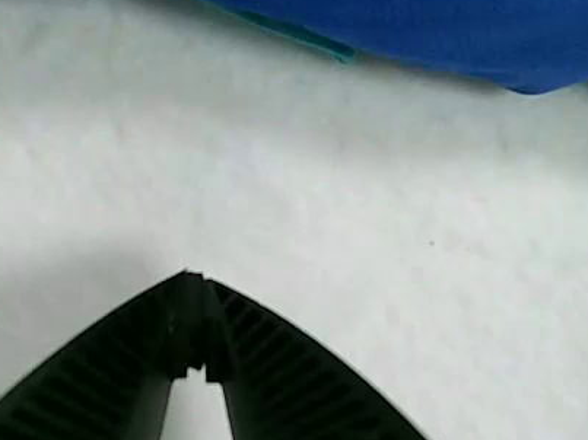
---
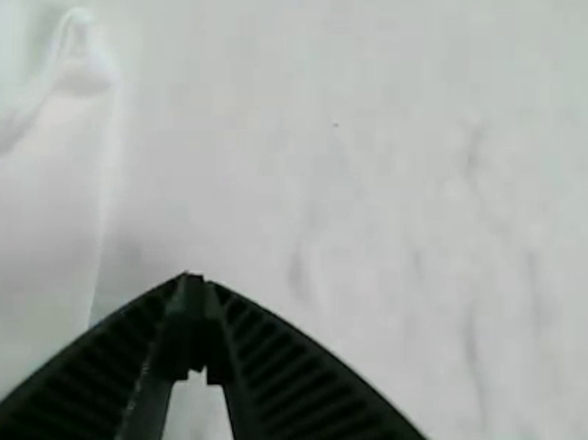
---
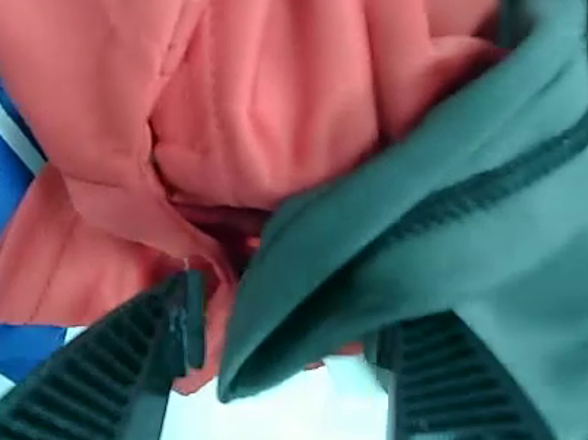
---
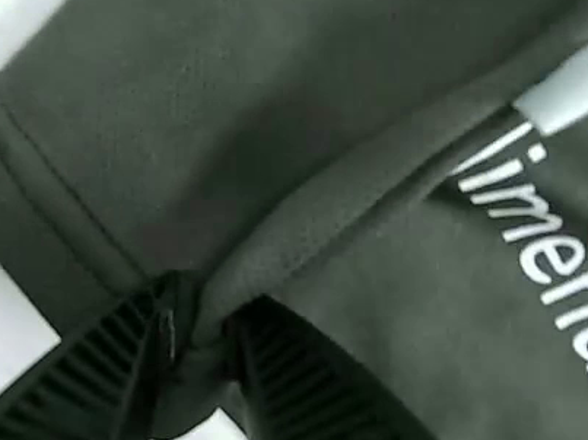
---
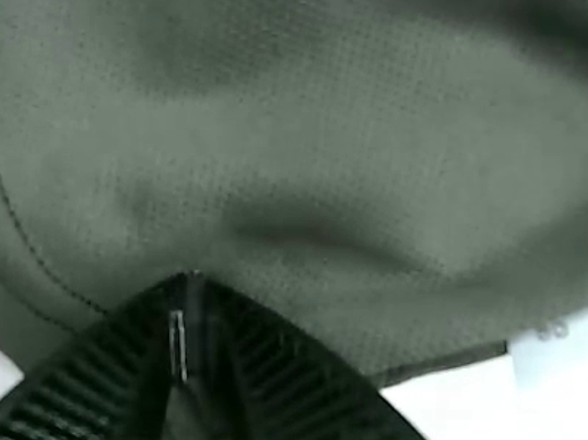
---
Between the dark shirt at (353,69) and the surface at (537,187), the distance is 39 millimetres.
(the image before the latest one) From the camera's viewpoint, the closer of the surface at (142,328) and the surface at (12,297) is the surface at (142,328).
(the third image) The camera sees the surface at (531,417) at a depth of 92 millimetres.
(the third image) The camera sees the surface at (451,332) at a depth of 111 millimetres.
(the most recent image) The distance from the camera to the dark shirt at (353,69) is 114 millimetres.
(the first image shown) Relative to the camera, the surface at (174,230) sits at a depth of 149 millimetres.
